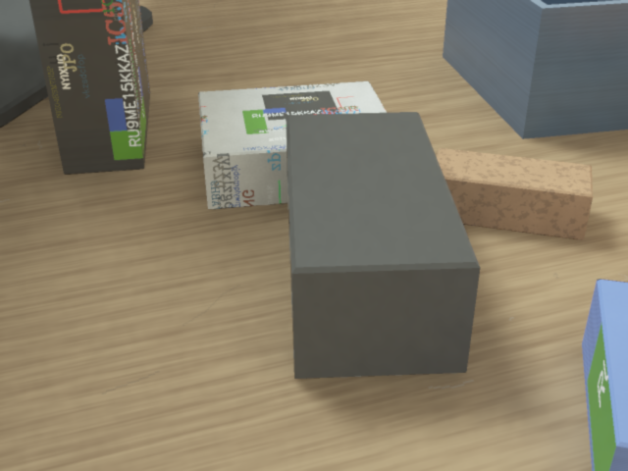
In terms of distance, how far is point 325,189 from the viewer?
265 mm

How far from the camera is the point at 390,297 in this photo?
9.14 inches

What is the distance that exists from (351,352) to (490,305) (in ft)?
0.214

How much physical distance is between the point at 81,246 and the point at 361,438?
149 mm

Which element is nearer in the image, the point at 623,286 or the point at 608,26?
the point at 623,286

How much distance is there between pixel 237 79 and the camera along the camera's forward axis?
46.9 centimetres

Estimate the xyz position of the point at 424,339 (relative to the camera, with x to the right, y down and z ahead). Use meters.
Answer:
(0.034, 0.032, 0.241)

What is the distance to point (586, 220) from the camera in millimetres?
311

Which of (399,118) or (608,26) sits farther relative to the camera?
(608,26)

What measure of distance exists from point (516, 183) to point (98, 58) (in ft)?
0.609

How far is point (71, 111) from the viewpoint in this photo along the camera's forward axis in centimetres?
35.1

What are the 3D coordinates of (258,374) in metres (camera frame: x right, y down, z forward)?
(-0.018, 0.045, 0.251)

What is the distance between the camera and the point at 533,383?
24.7 cm

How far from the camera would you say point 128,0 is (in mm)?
358

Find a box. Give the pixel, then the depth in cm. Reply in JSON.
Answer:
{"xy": [519, 192], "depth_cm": 31.3}

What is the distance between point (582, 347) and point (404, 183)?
80 millimetres

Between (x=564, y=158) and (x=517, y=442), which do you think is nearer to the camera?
(x=517, y=442)

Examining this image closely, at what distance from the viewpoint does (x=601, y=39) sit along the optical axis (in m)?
0.376
